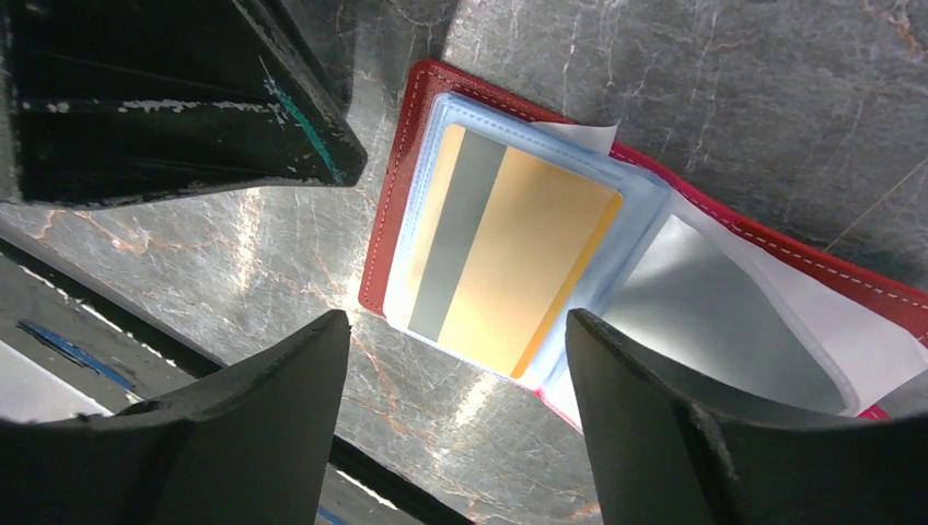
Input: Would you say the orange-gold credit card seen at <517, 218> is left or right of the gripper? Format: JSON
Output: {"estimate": "right"}
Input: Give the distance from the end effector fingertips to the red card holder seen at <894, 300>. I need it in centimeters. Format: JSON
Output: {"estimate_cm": 11.9}
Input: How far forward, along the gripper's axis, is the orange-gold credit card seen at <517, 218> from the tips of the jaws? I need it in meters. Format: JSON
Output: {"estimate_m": 0.020}
